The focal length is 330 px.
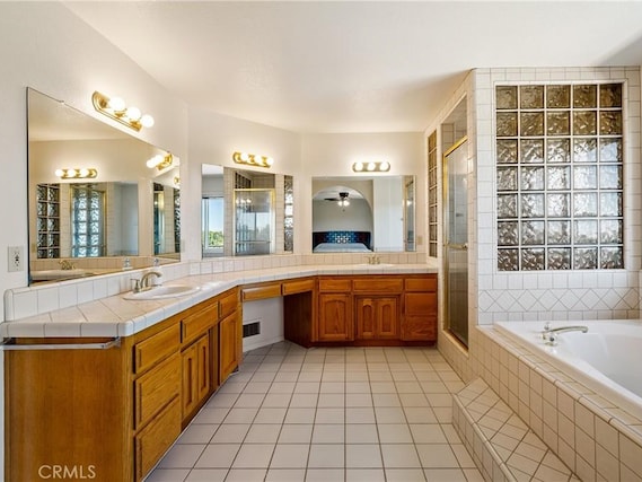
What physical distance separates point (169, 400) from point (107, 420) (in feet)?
1.21

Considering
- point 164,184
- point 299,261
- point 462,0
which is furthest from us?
point 299,261

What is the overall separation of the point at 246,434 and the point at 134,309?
1020 mm

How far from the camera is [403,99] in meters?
2.90

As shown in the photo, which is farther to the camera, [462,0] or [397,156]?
[397,156]

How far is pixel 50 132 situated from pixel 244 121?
1955 mm

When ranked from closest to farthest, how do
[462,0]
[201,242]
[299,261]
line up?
[462,0] < [201,242] < [299,261]

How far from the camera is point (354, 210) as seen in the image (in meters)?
3.81

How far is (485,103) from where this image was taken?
7.80 ft

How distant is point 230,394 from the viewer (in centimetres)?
246

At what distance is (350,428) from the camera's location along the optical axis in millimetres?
2009

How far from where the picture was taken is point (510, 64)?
233 centimetres

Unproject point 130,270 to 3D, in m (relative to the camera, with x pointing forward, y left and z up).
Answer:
(2.15, 1.26, -0.19)

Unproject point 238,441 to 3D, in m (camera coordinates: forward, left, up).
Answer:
(1.89, 0.48, -1.16)

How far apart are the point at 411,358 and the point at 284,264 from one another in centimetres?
160

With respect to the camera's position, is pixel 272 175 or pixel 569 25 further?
pixel 272 175

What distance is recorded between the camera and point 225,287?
8.08 feet

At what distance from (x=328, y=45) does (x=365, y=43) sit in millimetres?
223

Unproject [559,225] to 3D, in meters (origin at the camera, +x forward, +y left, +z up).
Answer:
(2.42, -1.74, 0.12)

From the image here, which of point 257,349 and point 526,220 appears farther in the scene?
point 257,349

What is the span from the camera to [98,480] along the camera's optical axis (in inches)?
53.3

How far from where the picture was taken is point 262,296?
9.58 ft

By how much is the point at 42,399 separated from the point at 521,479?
197 centimetres
